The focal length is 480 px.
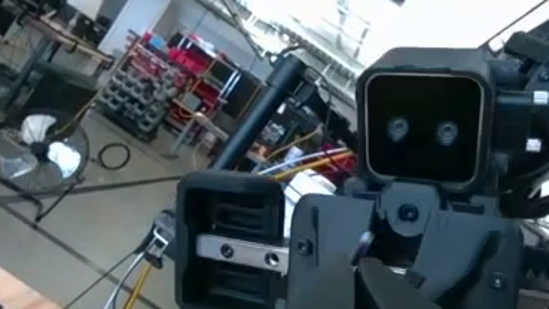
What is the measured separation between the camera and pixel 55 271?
250.3 cm

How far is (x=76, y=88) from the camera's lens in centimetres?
371.7

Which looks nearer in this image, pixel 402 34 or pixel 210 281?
pixel 210 281

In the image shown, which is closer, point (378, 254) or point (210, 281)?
point (378, 254)

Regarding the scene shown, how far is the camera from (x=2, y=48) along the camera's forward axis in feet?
14.12

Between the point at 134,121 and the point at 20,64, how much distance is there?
107.6 centimetres

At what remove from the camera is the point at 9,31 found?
14.348ft

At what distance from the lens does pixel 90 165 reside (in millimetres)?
4109

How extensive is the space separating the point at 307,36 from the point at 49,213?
282.7cm

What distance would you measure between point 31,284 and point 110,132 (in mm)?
2925

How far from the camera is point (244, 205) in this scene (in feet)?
0.64

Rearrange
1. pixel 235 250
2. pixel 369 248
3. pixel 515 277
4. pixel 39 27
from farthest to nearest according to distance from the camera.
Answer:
pixel 39 27
pixel 235 250
pixel 369 248
pixel 515 277

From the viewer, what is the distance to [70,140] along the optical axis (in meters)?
3.06

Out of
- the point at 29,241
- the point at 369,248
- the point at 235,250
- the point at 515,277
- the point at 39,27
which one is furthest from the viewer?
the point at 39,27

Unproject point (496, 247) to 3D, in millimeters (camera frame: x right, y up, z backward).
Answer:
(66, -27, -136)

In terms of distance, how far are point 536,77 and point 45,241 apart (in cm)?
288.7

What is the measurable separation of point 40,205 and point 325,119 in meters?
2.59

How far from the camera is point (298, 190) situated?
858 mm

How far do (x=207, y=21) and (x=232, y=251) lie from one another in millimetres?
4857

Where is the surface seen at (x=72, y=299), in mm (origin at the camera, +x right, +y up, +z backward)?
(-972, -703, -2355)

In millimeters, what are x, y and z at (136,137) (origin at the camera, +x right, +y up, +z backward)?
(-1367, 160, -4963)

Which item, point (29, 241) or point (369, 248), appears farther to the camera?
point (29, 241)

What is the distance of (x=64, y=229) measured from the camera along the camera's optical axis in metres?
2.96
